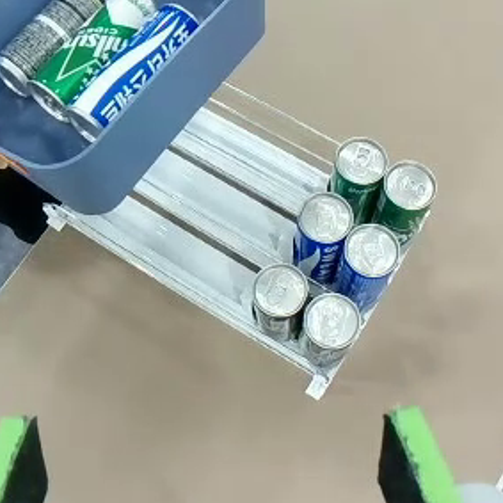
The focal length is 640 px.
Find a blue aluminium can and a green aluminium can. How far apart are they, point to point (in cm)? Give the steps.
Blue aluminium can: pixel (98, 95), depth ≈ 51.7 cm
Green aluminium can: pixel (359, 166), depth ≈ 60.1 cm
Gap across the image ≈ 24.1 cm
Depth gap = 60.1 - 51.7 = 8.4 cm
Straight-line distance = √(gap across the image² + depth gap²) = √(24.1² + 8.4²) = 25.5 cm
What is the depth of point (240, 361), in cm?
68.3
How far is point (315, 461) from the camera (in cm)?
63.5
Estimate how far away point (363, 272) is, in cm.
56.3
